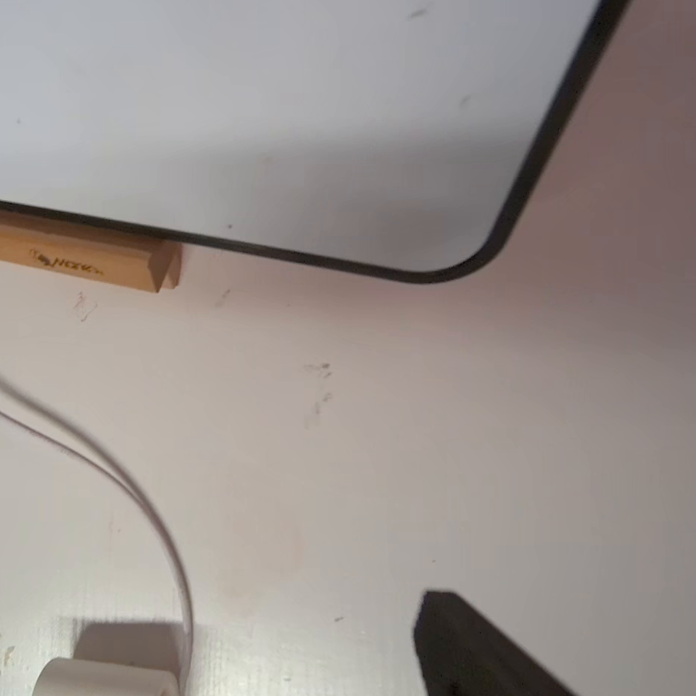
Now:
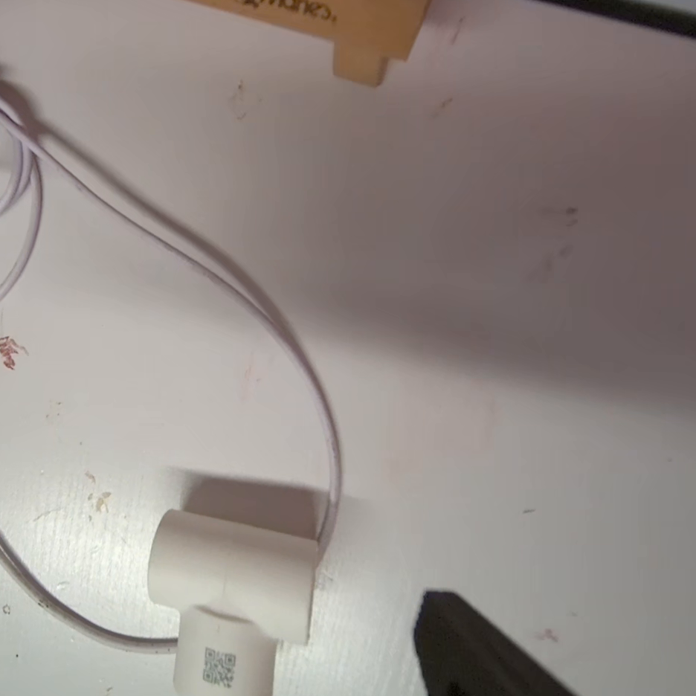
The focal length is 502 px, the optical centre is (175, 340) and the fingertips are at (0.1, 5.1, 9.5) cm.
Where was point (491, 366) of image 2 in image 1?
[289, 499]
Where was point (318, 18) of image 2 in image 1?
[92, 273]
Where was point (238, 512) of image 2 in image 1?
[113, 652]
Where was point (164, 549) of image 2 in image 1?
out of view
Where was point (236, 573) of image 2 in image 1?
out of view
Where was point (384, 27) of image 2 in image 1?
[133, 275]
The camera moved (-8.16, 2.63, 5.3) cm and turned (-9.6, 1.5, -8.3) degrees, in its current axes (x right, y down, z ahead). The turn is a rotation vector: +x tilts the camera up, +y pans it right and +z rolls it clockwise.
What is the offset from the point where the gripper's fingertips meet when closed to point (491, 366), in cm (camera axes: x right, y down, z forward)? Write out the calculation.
In image 1: (289, 499)
Lens distortion: small
Corrected for the turn = (289, 499) rotated by (9.6, -1.5, 8.3) degrees = (254, 423)
Parallax in x = 254 - 491 = -237 px
Pixels from centre = 254 - 175 = 79 px
Depth = (focal length * move right - pixels from centre * move ahead) / parallax = (502 * (-8.16) - 79 * 5.3) / (-237) = (-4096.32 - 418.7) / (-237) = -4515.02 / (-237) = 19.1 cm
Right of the camera = (x - centre x) * depth / focal length = (491 - 175) * 19.1 / 502 = 12.0 cm
Down from the camera = (y - centre y) * depth / focal length = (366 - 340) * 19.1 / 502 = 1.0 cm
Offset = (right, down, depth) - fingertips = (12.0, 1.0, 19.1) - (0.1, 5.1, 9.5) = (11.9, -4.1, 9.6) cm
Would the fingertips close on that exact spot? no
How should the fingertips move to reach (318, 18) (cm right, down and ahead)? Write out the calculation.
In image 1: (92, 273)
Lens distortion: small
Corrected for the turn = (92, 273) rotated by (9.6, -1.5, 8.3) degrees = (92, 171)
Parallax in x = 92 - 318 = -226 px
Pixels from centre = 92 - 175 = -83 px
Depth = (focal length * move right - pixels from centre * move ahead) / parallax = (502 * (-8.16) - (-83) * 5.3) / (-226) = (-4096.32 - (-439.9)) / (-226) = -3656.42 / (-226) = 16.2 cm
Right of the camera ~ 4.6 cm
Down from the camera ~ -9.7 cm
Offset = (right, down, depth) - fingertips = (4.6, -9.7, 16.2) - (0.1, 5.1, 9.5) = (4.5, -14.8, 6.7) cm
Would the fingertips close on that exact spot? no
